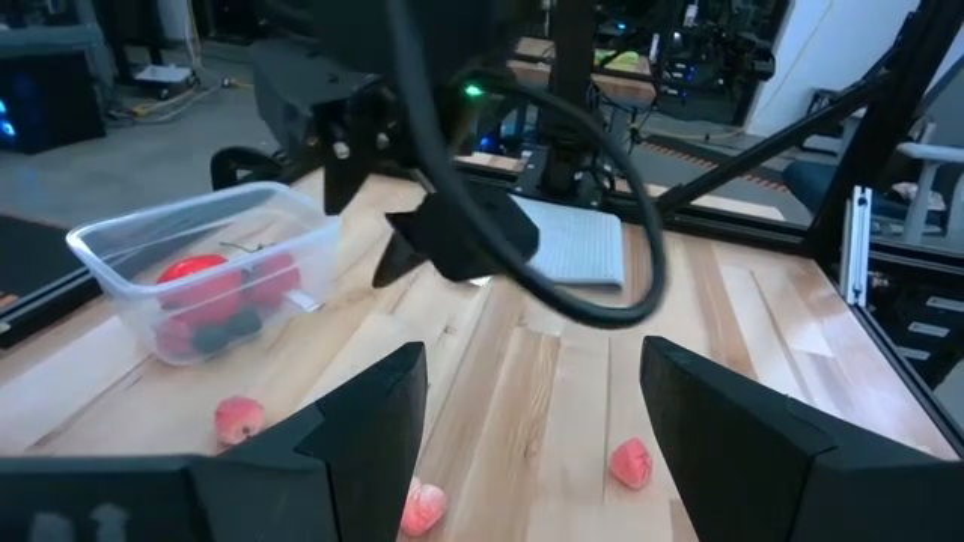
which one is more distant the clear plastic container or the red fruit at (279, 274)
The red fruit.
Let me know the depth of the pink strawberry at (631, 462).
Roughly 32.2 cm.
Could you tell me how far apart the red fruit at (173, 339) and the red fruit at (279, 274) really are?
Roughly 8.5 cm.
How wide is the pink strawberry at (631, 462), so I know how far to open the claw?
Roughly 2.8 cm.
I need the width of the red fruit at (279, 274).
Roughly 4.3 cm.
